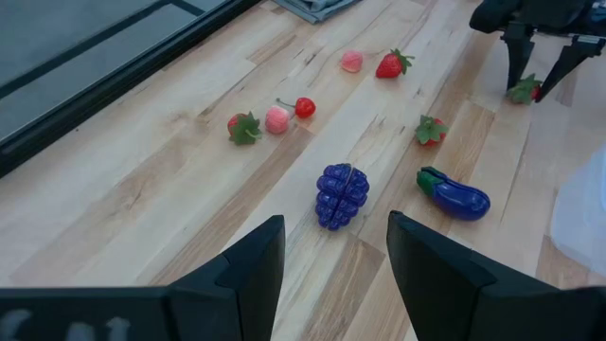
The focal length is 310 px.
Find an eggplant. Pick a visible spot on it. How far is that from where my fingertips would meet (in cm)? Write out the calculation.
Where the fingertips would meet: at (334, 227), depth ~ 11.0 cm
Eggplant: at (454, 193), depth ~ 30.4 cm
Ahead = object depth - fingertip depth = 30.4 - 11.0 = 19.4 cm
Right of the fingertips ~ 13.8 cm
Down from the fingertips ~ 0.1 cm
Distance = sqrt(ahead**2 + right**2 + down**2) = sqrt(19.4**2 + 13.8**2 + 0.1**2) = 23.8 cm
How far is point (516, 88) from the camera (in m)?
0.409
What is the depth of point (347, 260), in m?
0.287
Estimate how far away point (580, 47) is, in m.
0.348
